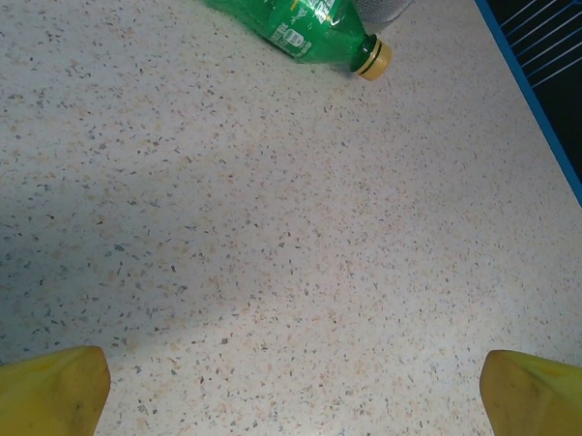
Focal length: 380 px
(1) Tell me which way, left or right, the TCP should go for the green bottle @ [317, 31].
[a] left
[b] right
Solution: b
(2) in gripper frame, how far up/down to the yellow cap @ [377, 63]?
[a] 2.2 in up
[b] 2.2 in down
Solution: a
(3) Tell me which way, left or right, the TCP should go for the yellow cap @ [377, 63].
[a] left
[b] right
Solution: b
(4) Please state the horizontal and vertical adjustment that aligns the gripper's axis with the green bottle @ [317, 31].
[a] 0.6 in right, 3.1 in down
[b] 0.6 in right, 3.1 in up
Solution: b
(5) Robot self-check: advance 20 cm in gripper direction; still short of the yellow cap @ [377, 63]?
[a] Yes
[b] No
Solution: a
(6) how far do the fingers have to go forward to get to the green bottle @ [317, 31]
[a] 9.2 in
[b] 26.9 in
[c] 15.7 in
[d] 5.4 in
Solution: a
